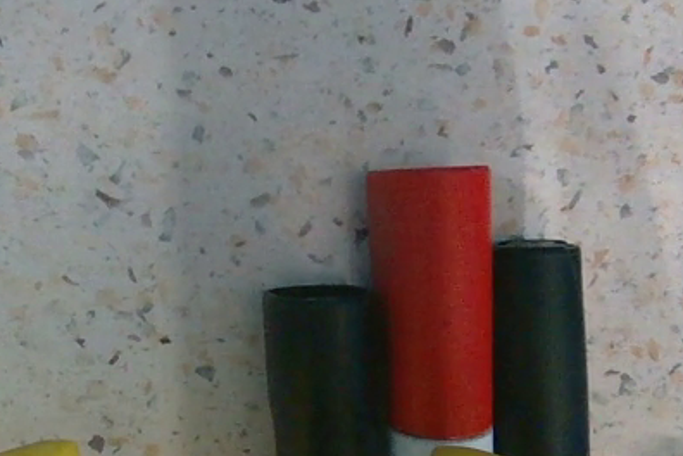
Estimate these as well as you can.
Using depth, how far is the black cap at 325,380 from the red cap at 428,213? In cm, please. Roughly is fine.
Answer:
Approximately 3 cm.
Give the depth of the black cap at 325,380 relative to the camera. In cm, please. Roughly is fine.
Answer:
That's 9 cm.
Roughly how long would you say the red cap at 428,213 is? In cm, please. Roughly is fine.
Answer:
Looks like 4 cm.
Is the red cap at 428,213's width under 2.9 cm? Return a boolean.
Answer:
true
What's the z-distance of the red cap at 428,213 from the camera? In cm, please. Roughly is fine.
Answer:
9 cm, roughly.
